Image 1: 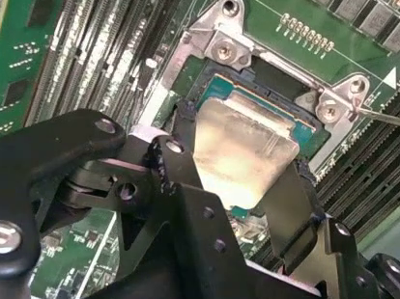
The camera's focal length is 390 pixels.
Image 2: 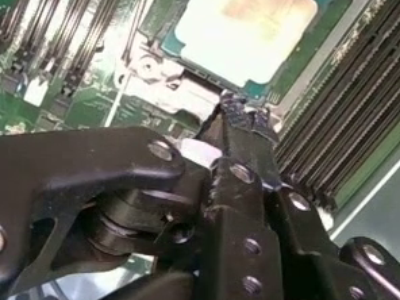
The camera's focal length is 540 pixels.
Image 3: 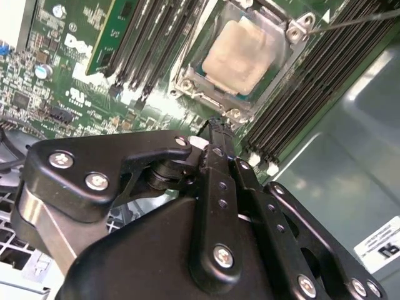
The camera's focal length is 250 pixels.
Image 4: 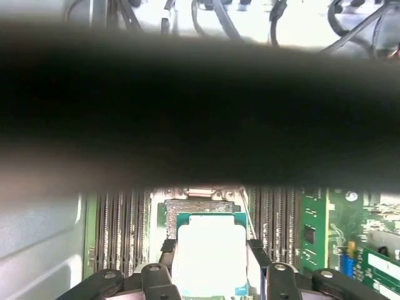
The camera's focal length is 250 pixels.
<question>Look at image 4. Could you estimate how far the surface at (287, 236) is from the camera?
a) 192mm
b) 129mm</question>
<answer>a</answer>
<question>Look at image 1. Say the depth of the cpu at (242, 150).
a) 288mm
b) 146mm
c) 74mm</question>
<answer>b</answer>
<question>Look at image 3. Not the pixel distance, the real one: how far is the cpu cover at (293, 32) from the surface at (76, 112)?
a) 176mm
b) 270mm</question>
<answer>a</answer>
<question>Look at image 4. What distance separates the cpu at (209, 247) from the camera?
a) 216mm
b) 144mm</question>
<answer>a</answer>
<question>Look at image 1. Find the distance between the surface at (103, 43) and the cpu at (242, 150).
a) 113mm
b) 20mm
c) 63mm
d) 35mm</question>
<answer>c</answer>
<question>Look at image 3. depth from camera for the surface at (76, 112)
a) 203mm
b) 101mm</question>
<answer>a</answer>
